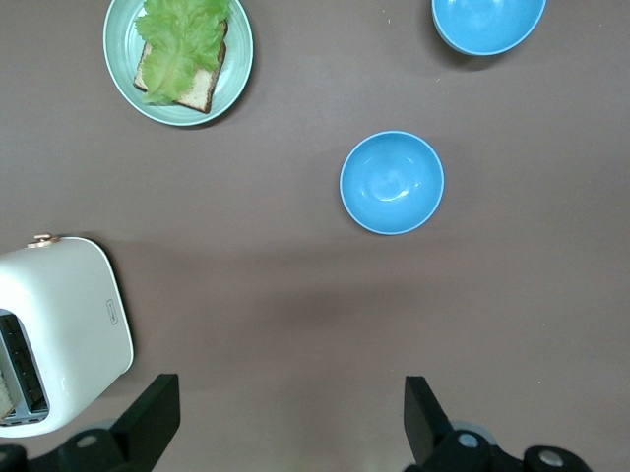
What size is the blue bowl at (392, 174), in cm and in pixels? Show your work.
Physical size ≈ 13.6 cm
Edges: (354, 219), (428, 146)
Apparent size = sqrt((428 - 354)^2 + (219 - 146)^2) = 104 px
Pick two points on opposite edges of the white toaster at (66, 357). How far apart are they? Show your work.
Physical size ≈ 24.9 cm
Edges: (66, 237), (66, 423)
Apparent size = 423 - 237 = 186 px
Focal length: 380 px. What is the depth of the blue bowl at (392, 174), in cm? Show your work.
Distance from the camera = focal length * physical size / apparent size = 380 * 13.6 / 104 = 49.7 cm
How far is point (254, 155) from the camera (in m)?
0.54
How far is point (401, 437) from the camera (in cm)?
62.4
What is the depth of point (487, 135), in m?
0.53
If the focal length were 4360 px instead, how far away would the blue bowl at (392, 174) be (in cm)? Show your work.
Distance from the camera = focal length * physical size / apparent size = 4360 * 13.6 / 104 = 570.2 cm
